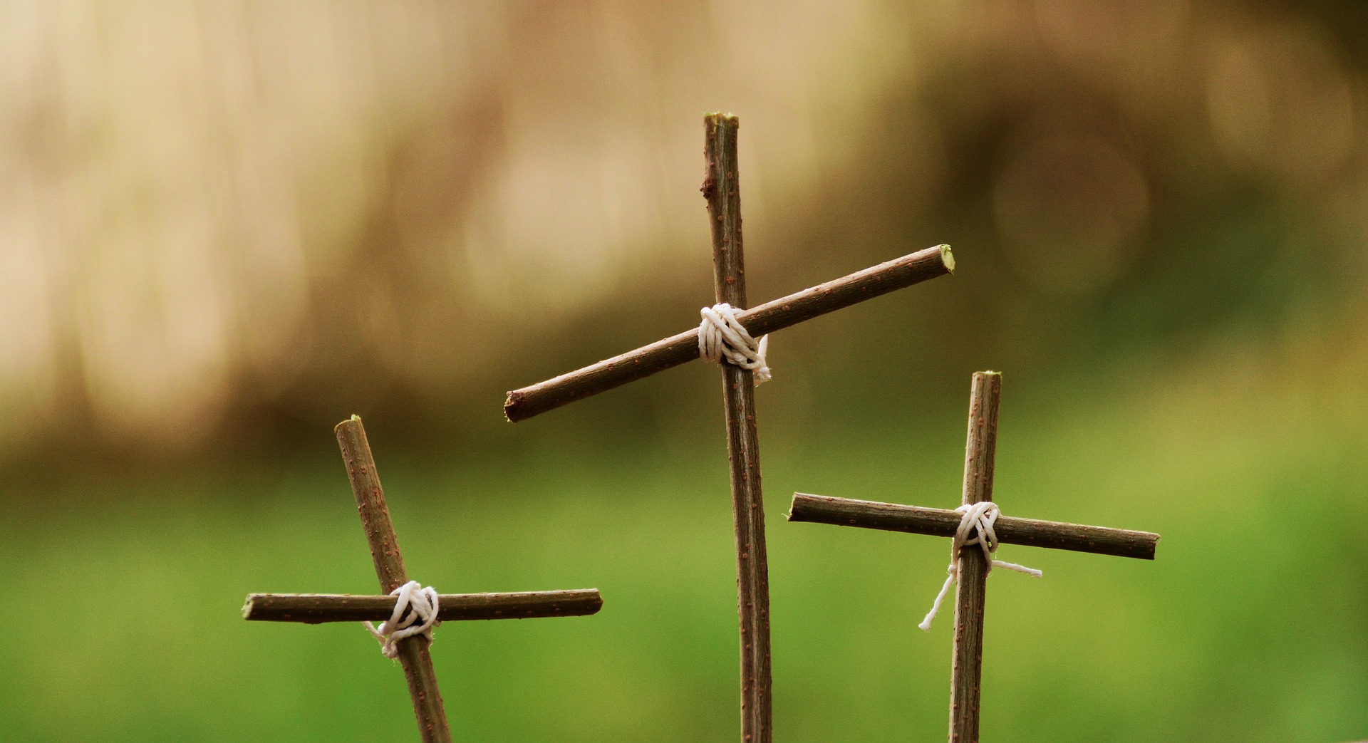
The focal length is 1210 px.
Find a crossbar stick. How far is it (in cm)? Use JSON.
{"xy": [750, 319], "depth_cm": 26.6}
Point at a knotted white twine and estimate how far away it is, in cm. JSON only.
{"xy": [981, 538], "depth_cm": 27.5}
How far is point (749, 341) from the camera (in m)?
0.266
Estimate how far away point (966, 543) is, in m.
0.277
